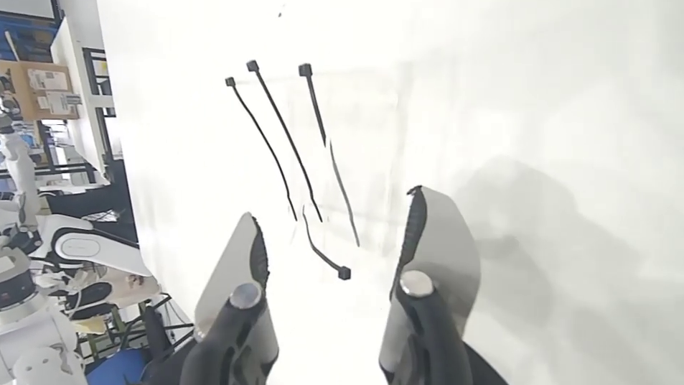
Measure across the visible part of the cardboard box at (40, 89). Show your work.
True size ~ 24.4 cm
Edges: (40, 62), (40, 119)
Size in the image = 119 - 62 = 57 px
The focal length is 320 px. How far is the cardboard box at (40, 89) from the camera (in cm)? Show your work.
Distance = focal length * true size / size in the image = 320 * 24.4 / 57 = 137.0 cm
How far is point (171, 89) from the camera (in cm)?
37.1
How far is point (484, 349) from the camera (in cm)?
14.7
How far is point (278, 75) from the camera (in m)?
0.220
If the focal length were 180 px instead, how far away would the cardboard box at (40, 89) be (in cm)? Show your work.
Distance = focal length * true size / size in the image = 180 * 24.4 / 57 = 77.1 cm
